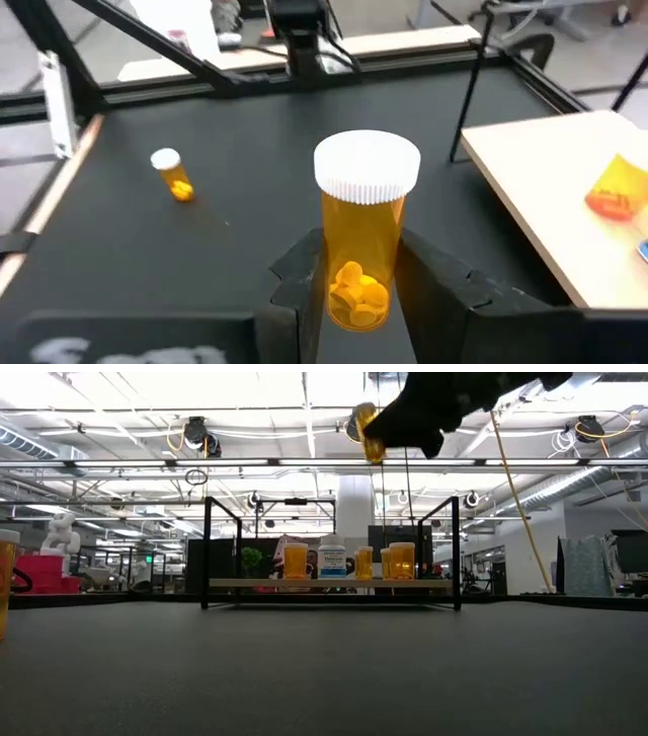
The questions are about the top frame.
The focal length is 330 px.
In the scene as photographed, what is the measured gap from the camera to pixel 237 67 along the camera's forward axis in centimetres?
58.8

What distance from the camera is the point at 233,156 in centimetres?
44.2

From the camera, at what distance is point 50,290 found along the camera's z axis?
318 millimetres

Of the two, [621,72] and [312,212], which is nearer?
[312,212]

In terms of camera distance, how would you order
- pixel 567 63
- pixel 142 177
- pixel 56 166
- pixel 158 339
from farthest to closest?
1. pixel 567 63
2. pixel 56 166
3. pixel 142 177
4. pixel 158 339

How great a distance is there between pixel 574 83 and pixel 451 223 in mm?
2305

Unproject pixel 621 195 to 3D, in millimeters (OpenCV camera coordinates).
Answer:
(251, 10, 276)

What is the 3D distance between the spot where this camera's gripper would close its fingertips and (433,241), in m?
0.250

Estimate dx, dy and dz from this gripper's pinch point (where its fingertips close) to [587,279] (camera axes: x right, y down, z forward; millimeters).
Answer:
(190, 55, 141)

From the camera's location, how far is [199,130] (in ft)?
1.595

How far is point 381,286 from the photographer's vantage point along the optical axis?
100 mm

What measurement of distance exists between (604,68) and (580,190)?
2528 mm

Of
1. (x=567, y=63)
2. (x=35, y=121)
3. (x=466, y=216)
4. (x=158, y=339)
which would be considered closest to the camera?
(x=158, y=339)

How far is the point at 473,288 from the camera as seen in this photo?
6.4 centimetres

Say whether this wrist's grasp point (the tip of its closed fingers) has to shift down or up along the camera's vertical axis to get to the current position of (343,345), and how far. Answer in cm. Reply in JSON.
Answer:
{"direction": "down", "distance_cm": 11.5}

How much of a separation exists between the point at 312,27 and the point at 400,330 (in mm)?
450

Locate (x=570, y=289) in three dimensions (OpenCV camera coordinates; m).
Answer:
(0.188, 0.081, 0.250)

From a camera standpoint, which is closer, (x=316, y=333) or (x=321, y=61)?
(x=316, y=333)

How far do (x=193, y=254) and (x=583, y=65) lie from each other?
2.768 m

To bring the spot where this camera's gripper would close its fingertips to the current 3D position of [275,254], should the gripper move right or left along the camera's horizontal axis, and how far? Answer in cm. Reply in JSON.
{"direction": "left", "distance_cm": 6.1}

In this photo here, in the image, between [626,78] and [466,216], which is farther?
[626,78]

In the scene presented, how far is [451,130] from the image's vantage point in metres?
0.456

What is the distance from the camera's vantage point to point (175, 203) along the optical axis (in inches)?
15.33

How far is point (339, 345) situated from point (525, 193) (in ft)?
0.728

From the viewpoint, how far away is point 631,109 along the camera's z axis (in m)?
1.831

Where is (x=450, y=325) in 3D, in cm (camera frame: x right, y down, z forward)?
(2.5, 2.8, 6.5)

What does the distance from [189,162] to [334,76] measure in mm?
273
